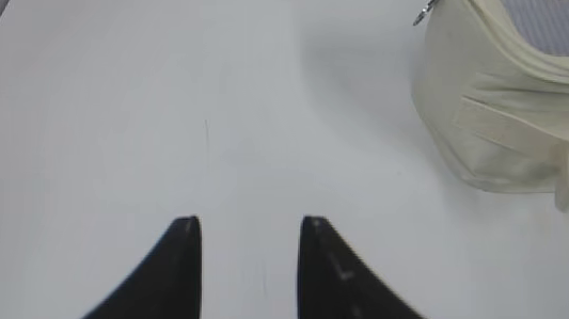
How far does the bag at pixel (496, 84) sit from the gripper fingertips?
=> about 31.0 centimetres
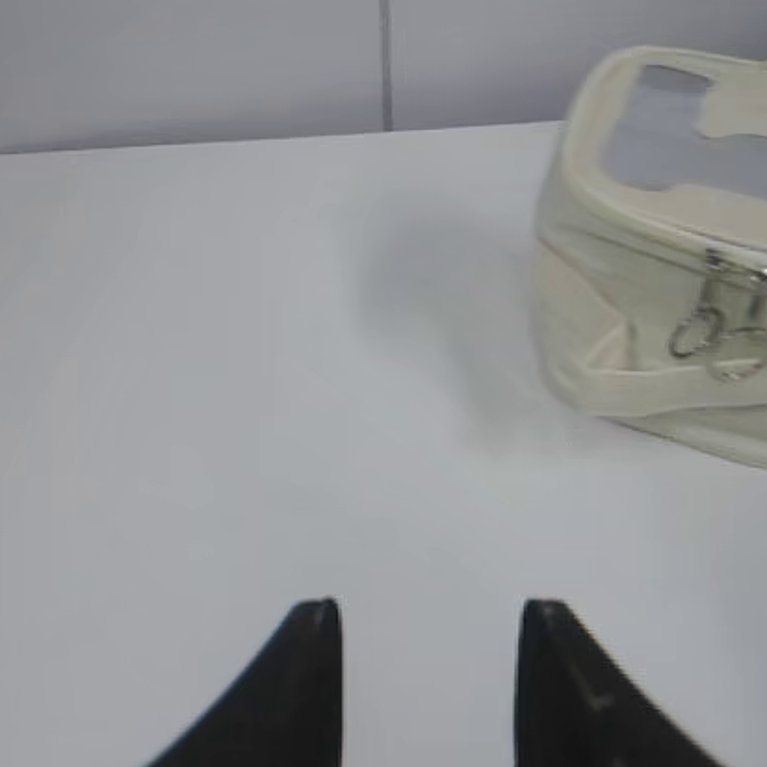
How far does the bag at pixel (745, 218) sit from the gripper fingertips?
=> about 32.9 centimetres
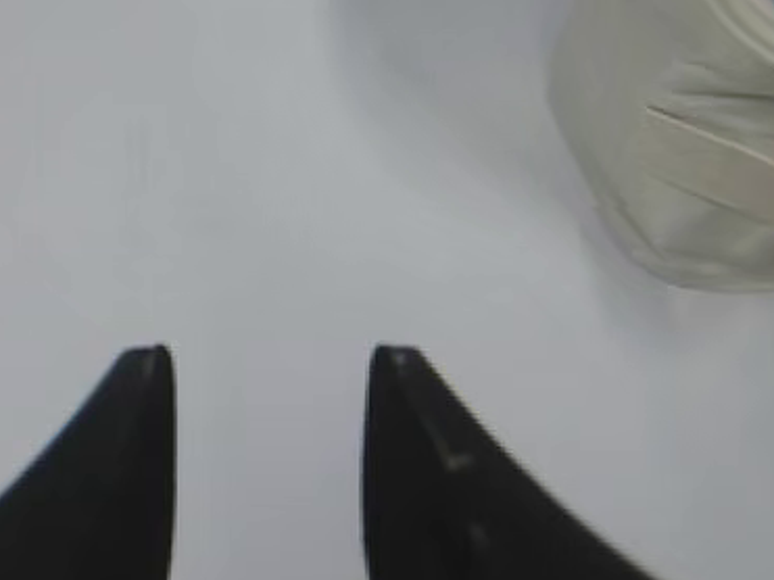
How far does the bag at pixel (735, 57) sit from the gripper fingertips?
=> about 29.1 centimetres
